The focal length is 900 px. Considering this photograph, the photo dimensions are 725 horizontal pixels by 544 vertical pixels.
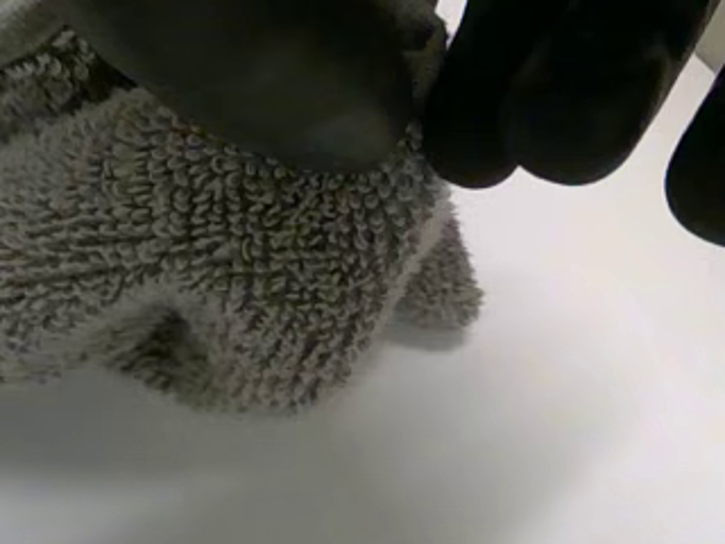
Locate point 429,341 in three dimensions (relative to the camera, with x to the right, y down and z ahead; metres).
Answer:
(0.021, 0.021, 0.275)

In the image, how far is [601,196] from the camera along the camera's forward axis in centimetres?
40.0

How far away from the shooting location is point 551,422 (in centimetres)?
27.5

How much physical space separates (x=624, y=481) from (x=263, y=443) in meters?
0.119

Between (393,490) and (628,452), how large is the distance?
3.71 inches

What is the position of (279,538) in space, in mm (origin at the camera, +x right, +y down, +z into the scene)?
(-18, 61, 207)

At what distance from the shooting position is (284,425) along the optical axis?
9.04 inches

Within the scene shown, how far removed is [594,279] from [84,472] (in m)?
0.213

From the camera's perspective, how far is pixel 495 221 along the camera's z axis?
0.342 meters

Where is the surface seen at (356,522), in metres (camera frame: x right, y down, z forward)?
(-0.001, 0.061, 0.220)

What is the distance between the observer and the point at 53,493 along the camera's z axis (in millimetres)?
192

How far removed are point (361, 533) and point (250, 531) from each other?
28 millimetres

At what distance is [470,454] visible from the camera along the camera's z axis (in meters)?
0.250

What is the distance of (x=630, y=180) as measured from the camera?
1.401 ft

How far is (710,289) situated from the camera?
1.270ft

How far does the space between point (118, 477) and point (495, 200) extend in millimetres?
199

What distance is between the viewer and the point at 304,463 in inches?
8.82
